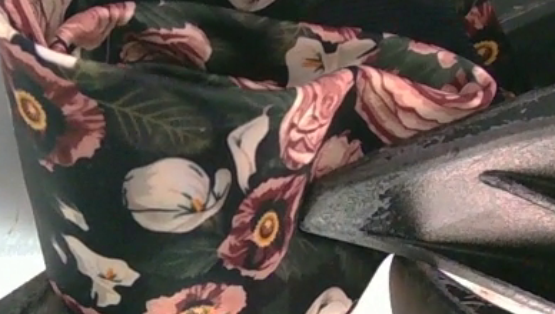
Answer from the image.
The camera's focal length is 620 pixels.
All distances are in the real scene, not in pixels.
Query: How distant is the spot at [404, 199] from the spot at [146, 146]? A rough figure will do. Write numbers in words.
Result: Fifty-five millimetres
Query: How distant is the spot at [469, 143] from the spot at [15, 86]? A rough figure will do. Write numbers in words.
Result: Seventy-seven millimetres
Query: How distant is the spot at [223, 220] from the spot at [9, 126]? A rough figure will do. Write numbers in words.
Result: Fifty-six millimetres
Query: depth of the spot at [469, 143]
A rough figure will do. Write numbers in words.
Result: One hundred twelve millimetres
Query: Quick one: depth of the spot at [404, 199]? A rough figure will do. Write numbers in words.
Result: One hundred eighteen millimetres
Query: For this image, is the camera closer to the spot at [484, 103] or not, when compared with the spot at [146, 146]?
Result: No
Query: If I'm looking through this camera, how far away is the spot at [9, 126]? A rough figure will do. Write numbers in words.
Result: One hundred twenty-three millimetres
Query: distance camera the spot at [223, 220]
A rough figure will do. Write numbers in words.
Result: Ninety-six millimetres
